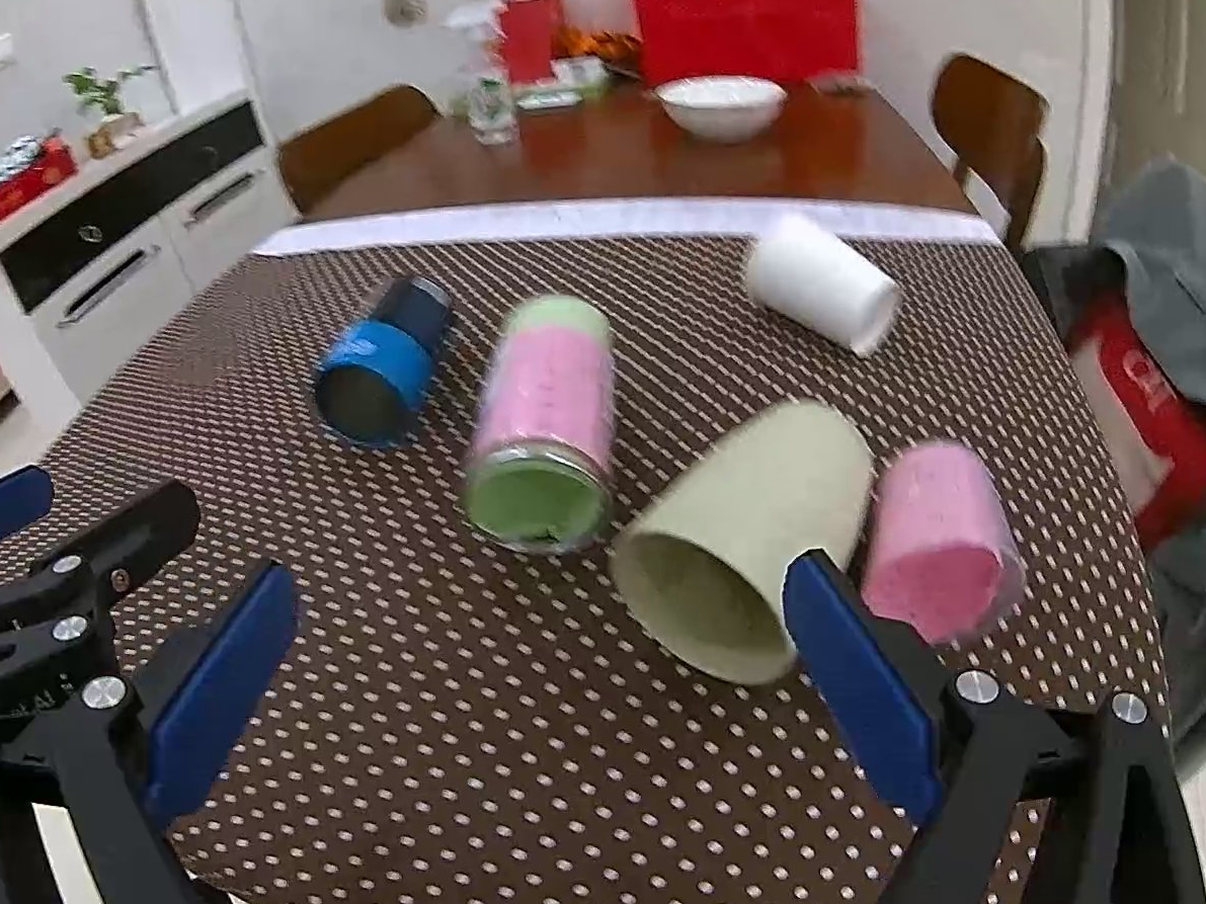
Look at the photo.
In the camera view, does sliding the blue cup at pixel (381, 358) toward the pink cup at pixel (938, 542) mean moving it left or right? Right.
If you cut the picture in two and binned the half without the pink cup at pixel (938, 542), which half, left or right, did you bin? Left.
Sweeping across the picture rightward, which of the blue cup at pixel (381, 358) or the white cup at pixel (821, 277) gets touched first? The blue cup.
First claim: the pink cup at pixel (938, 542) is nearer the camera than the white cup at pixel (821, 277). Second claim: the white cup at pixel (821, 277) is nearer the camera than the pink cup at pixel (938, 542). Which is true, the first claim or the second claim? The first claim.
